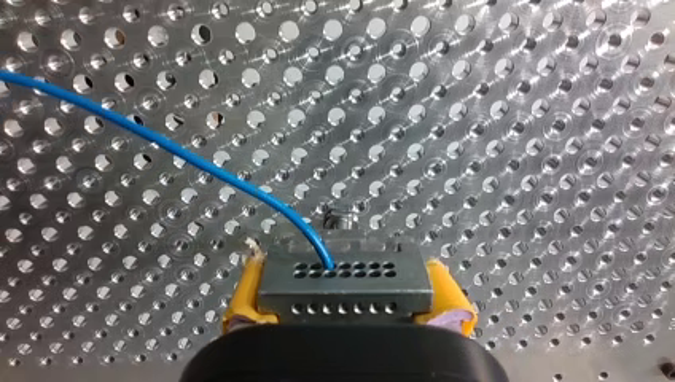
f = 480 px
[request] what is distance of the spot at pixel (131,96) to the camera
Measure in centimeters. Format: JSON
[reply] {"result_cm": 23.2}
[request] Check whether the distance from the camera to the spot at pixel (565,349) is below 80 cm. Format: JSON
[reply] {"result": true}
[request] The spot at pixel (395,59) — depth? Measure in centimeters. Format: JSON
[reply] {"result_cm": 22.7}
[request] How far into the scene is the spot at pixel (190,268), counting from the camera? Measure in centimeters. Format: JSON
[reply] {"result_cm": 27.5}
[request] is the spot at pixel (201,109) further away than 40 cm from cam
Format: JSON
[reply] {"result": false}
